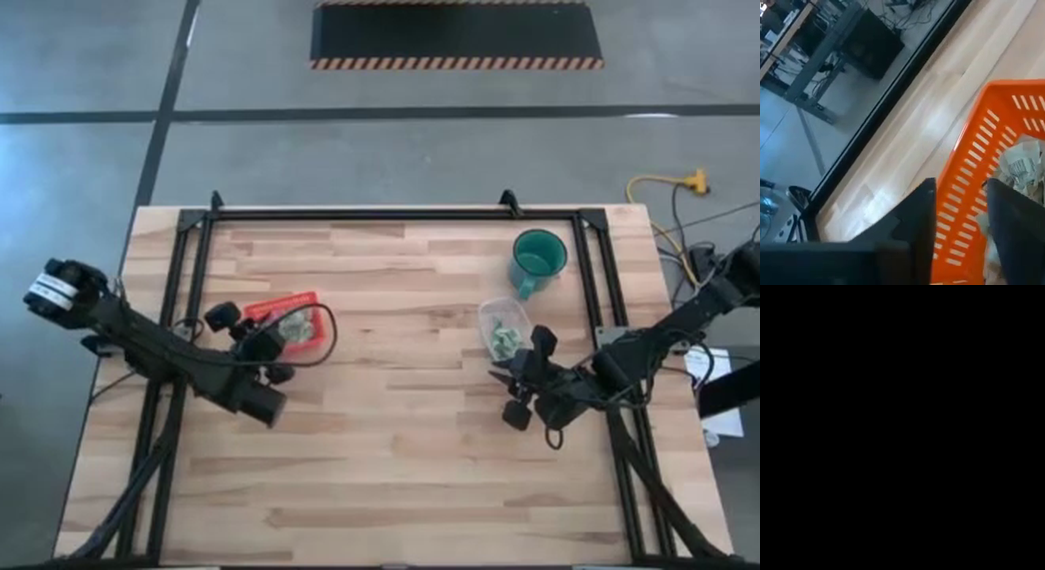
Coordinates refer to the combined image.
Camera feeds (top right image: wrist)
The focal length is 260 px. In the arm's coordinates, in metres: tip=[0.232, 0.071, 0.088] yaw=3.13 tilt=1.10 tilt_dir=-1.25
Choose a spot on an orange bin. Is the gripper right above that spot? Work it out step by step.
Orange bin: pixel (976, 167)
Going straight down, the gripper lands at: (1032, 245)
Offset right in the picture ≈ -0.021 m
Offset up in the picture ≈ 0.053 m
Picture right, in the arm's axes = (cos(yaw), sin(yaw)) = (cos(3.13), sin(3.13)) = (-1.000, 0.012)
Picture up, in the arm's axes = (-sin(yaw), cos(yaw)) = (-0.012, -1.000)
Move = offset right · picture right + offset up · picture up = -0.021 · (-1.000, 0.012) + 0.053 · (-0.012, -1.000) = (0.020, -0.053) m
New position = tip + move = (0.232, 0.071) + (0.020, -0.053) = (0.252, 0.018) m
Distance to move = √(0.020² + (-0.053)²) = 0.057 m
Lined up (within 0.02 m)? 0.057 ≥ 0.02, so no
